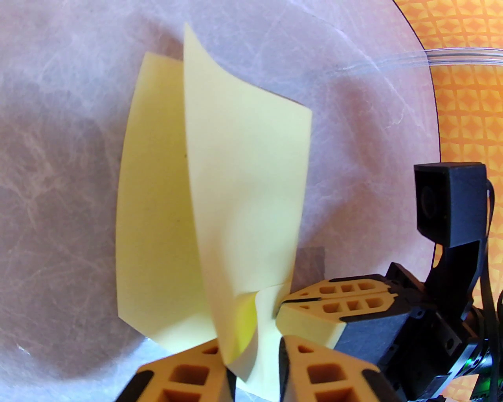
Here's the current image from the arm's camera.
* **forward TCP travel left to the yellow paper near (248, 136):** 57 mm
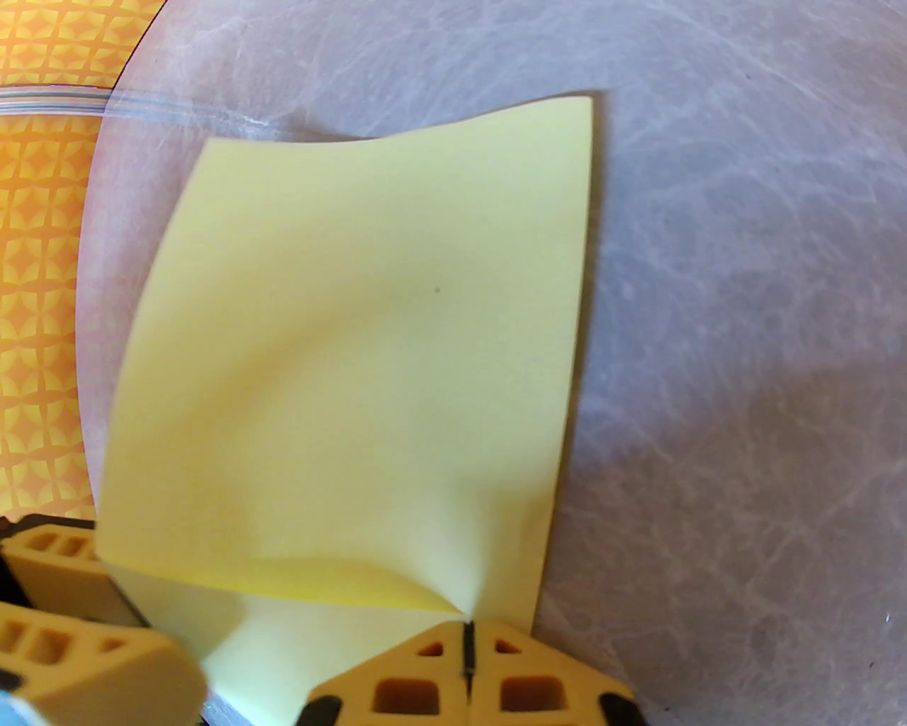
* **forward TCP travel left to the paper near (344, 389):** 29 mm
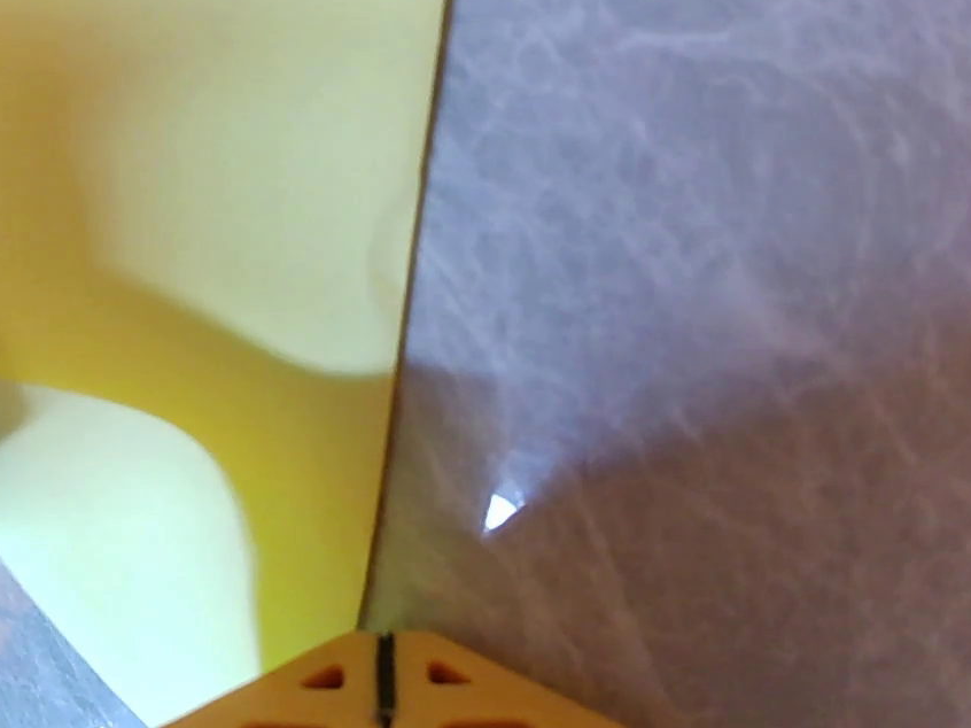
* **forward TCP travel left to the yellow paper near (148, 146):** 41 mm
